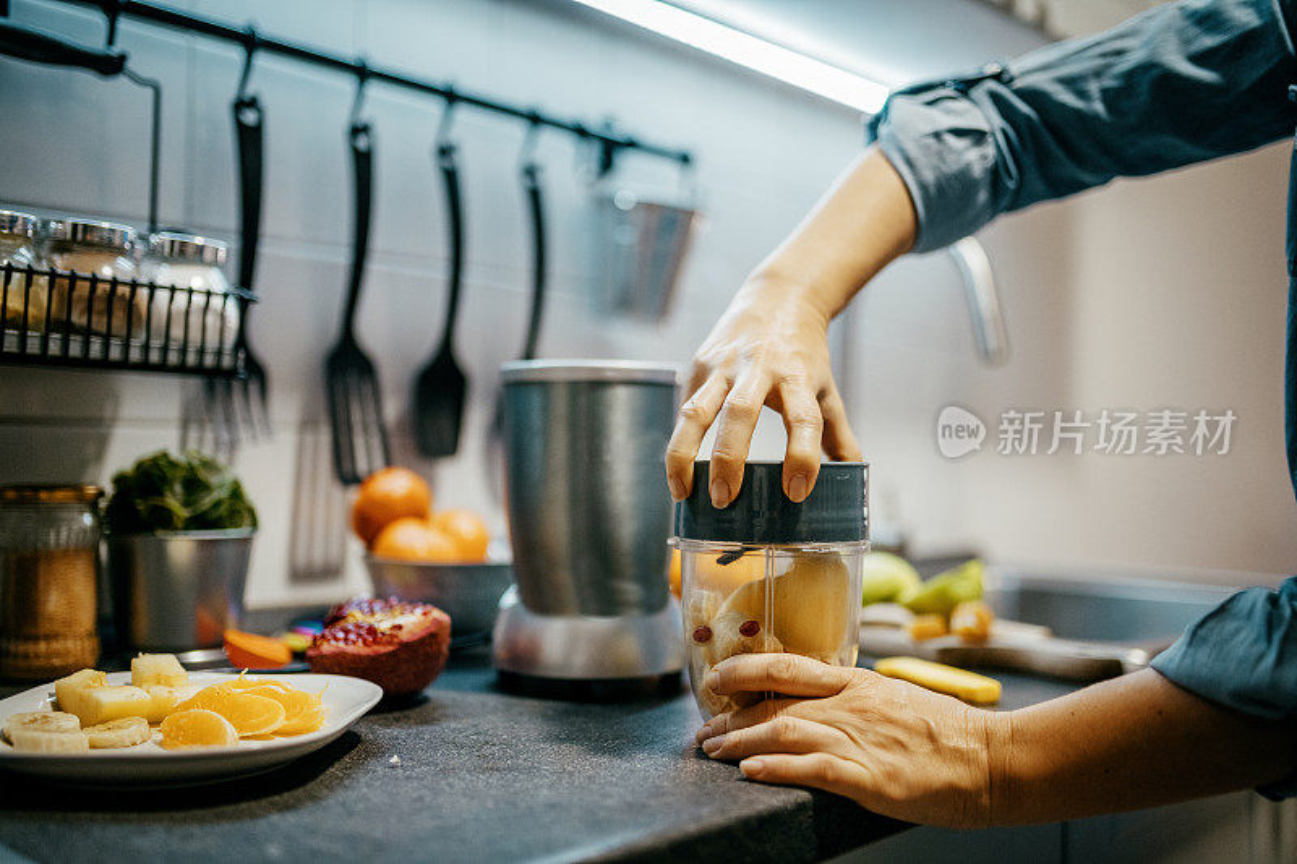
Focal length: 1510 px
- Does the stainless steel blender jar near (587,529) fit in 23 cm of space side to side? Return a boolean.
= True
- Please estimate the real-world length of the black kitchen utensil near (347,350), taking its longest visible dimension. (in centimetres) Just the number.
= 31
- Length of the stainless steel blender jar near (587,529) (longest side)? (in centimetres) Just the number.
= 21
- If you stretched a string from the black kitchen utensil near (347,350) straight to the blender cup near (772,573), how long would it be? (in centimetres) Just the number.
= 48
